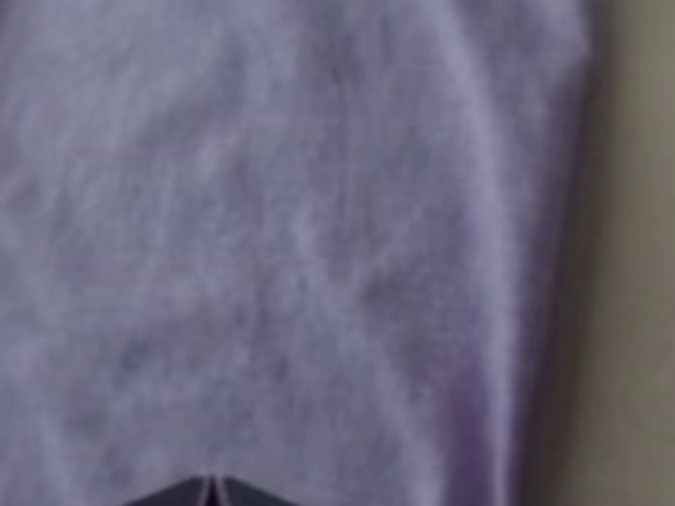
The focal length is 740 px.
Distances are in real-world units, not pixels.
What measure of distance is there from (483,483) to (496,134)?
63mm

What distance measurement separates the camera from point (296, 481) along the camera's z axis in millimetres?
137

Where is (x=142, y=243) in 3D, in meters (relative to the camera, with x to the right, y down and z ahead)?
(-0.045, -0.002, 0.168)

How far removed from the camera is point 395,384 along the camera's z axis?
0.134m

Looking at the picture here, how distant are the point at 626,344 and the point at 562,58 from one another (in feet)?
0.180

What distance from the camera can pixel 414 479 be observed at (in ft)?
0.419

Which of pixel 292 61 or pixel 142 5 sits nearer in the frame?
pixel 292 61

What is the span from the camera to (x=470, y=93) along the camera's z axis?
14.0 centimetres

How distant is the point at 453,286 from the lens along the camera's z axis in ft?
0.436

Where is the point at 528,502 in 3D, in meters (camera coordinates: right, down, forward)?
(0.034, 0.042, 0.119)

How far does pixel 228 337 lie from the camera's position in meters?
0.151

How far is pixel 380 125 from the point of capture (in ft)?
0.484

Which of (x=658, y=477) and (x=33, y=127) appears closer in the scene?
(x=658, y=477)

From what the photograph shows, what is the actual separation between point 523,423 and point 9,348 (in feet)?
0.433

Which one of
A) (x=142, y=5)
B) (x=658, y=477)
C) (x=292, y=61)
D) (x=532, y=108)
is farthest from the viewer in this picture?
(x=142, y=5)

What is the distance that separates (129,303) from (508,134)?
0.302 ft

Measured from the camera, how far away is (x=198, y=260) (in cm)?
15.9

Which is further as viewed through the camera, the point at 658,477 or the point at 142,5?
the point at 142,5

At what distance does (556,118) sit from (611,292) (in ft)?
0.111

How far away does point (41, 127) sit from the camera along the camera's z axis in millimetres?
196

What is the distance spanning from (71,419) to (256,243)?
0.063 meters

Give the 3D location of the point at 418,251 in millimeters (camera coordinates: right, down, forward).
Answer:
(15, 0, 137)

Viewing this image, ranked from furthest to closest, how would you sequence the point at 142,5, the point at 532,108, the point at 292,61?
the point at 142,5, the point at 292,61, the point at 532,108
